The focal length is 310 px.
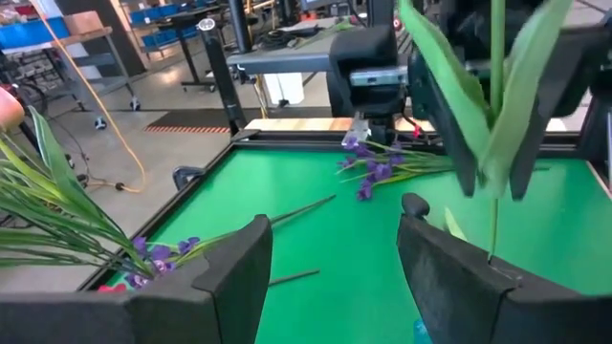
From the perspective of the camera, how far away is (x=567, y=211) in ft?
1.46

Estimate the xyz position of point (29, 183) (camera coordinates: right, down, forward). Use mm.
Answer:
(-181, 6, 198)

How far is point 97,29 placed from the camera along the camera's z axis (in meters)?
3.27

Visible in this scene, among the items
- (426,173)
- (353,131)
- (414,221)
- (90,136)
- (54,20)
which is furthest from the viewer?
(90,136)

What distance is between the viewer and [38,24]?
2.96 m

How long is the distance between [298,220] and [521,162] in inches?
16.14

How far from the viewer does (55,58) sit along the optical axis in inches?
153.13

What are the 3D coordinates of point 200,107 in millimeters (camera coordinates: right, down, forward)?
(-1270, -790, 3617)

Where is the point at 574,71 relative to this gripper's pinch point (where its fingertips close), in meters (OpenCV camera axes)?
(0.120, -0.070, 0.041)

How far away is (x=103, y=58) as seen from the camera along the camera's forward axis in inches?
144.64

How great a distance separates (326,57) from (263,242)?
2.856ft

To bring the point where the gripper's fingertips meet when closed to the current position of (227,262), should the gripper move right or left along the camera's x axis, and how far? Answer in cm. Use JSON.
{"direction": "left", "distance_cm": 2.9}

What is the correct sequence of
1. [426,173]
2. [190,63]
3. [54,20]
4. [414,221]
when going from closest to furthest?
[414,221]
[426,173]
[54,20]
[190,63]

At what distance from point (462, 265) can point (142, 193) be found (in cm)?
255.6

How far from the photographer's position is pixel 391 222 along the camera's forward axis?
0.49 meters

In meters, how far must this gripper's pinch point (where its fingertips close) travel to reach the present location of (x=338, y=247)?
0.37

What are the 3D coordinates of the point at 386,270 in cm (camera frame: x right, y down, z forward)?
(10.5, 12.9, 41.6)

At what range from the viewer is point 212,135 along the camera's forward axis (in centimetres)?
292.1

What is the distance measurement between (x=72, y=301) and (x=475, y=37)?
0.707ft

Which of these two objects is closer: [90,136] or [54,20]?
[54,20]

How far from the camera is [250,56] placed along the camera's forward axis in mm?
1001

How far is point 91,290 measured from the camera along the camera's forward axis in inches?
18.10

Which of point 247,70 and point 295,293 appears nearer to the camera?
point 295,293

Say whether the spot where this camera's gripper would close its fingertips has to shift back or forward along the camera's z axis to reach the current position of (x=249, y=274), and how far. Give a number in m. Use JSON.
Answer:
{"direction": "back", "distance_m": 0.032}

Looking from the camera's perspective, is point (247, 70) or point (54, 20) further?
point (54, 20)

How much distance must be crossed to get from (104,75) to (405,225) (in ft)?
15.51

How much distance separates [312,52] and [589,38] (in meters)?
0.83
